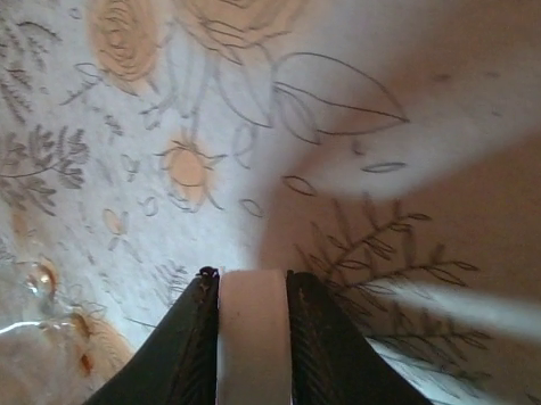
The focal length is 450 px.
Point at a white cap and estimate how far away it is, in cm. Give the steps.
Pixel: (253, 349)
Endpoints: (218, 342), (289, 342)
Span in pixels = 289 - 218 = 71 px
Actual span ≈ 1.3 cm
Distance = focal length · actual span / span in pixels = 450 · 1.3 / 71 = 8.2 cm
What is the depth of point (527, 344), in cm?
6.8
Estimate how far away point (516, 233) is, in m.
0.064
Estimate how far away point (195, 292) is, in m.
0.082
